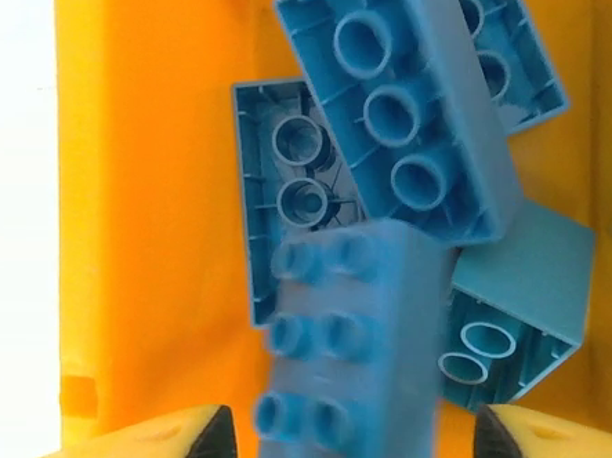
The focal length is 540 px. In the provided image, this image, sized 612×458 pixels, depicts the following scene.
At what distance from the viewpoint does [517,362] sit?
0.130 meters

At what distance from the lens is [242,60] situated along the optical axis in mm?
146

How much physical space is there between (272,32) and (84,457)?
0.401 ft

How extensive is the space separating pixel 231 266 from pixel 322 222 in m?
0.026

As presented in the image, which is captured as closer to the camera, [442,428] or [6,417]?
[442,428]

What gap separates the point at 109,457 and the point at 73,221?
0.129 ft

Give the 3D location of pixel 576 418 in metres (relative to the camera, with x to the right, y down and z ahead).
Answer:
(0.077, 0.054, 0.148)

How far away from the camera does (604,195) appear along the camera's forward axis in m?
0.136

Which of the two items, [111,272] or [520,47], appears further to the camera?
[520,47]

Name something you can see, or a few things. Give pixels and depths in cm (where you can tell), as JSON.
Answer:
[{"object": "blue studded plastic brick", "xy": [336, 407]}, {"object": "small orange-yellow plastic bin", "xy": [151, 173], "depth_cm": 10.3}]

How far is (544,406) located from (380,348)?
87 millimetres

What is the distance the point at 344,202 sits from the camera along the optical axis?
13.8 centimetres

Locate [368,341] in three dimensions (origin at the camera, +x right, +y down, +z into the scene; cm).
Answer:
(1.1, 1.9, 9.2)

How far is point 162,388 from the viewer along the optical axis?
0.108 meters

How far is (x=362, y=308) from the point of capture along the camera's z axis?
0.094m

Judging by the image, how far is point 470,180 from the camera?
113 mm

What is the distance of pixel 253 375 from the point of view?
0.149 meters

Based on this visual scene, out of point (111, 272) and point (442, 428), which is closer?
point (111, 272)
